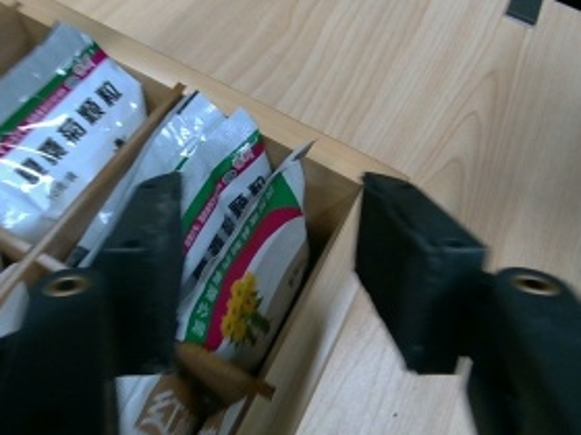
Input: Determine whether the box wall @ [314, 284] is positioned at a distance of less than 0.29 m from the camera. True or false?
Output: true
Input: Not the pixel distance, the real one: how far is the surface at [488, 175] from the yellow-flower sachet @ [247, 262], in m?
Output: 0.174 m
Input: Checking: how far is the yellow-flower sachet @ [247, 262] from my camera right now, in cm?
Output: 13.1 cm
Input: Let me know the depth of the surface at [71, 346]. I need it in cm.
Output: 5.9 cm
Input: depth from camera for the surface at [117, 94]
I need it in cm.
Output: 14.4 cm
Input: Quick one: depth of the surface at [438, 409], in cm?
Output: 19.0 cm
